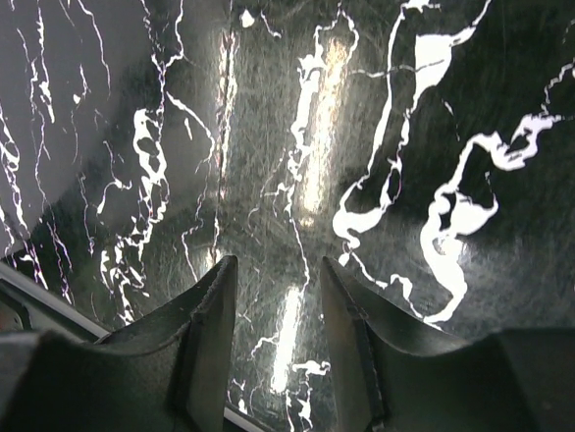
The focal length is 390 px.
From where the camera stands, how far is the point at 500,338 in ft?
0.11

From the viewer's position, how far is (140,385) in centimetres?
5.0

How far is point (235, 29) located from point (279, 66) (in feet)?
0.09

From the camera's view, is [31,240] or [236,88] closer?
[236,88]

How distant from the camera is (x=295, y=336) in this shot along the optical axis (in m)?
0.23

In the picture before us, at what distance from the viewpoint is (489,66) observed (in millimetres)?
131

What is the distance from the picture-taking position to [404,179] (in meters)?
0.16

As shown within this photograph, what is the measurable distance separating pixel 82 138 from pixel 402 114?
0.676 ft

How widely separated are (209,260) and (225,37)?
126mm

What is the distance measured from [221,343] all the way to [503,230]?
114 millimetres

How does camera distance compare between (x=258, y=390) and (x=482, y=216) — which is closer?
(x=482, y=216)

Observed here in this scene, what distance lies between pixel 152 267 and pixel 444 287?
0.622 feet

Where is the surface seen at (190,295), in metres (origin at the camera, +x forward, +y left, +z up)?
(0.104, 0.026, -0.021)

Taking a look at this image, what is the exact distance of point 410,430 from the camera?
2.23 inches

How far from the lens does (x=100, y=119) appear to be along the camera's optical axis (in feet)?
0.77

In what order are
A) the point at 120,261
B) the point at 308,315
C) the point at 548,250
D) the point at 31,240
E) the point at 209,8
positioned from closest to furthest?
1. the point at 548,250
2. the point at 209,8
3. the point at 308,315
4. the point at 120,261
5. the point at 31,240

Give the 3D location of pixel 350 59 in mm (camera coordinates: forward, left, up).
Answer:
(152, -25, 62)

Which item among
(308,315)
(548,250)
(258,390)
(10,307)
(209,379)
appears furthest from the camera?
(10,307)

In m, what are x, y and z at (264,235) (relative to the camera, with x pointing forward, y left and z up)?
(0.207, 0.012, -0.010)

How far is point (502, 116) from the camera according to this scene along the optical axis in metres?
0.14

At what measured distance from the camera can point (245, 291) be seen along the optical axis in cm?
23.1

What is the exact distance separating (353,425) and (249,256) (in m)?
0.14

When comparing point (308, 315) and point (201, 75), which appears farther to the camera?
point (308, 315)
